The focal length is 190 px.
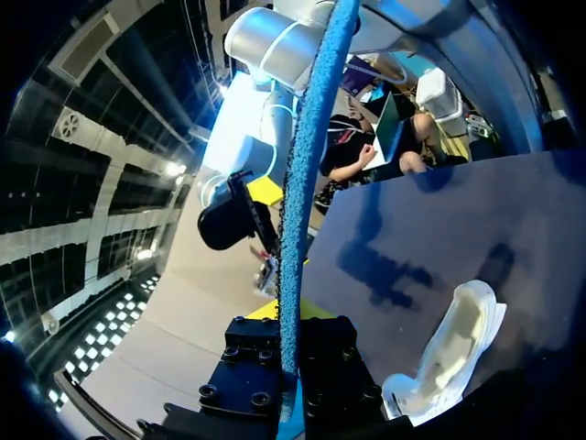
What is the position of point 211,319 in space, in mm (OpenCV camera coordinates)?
(-1040, 1245, 2175)

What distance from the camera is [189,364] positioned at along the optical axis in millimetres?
1537

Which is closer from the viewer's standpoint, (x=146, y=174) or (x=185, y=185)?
(x=146, y=174)

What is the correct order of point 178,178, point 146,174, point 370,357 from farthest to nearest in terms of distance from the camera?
point 178,178
point 146,174
point 370,357

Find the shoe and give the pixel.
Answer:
[451,352]

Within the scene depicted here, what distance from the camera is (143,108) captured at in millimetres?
3449

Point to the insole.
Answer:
(306,183)

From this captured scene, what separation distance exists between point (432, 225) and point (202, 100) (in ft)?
25.094

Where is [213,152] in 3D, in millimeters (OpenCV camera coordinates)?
(-761, -705, 1707)

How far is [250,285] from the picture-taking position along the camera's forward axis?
2455mm

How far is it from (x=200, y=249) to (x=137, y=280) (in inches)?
239.77

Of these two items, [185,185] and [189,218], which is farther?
[185,185]

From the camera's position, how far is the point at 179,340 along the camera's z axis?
1.761 metres

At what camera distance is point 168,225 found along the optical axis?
21.896 feet

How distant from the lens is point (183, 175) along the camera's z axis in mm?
6421

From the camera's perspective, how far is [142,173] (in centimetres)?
475.5

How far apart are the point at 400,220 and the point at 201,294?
8.429 ft

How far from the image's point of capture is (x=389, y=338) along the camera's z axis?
1.056 ft

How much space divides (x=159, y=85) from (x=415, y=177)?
6332 millimetres
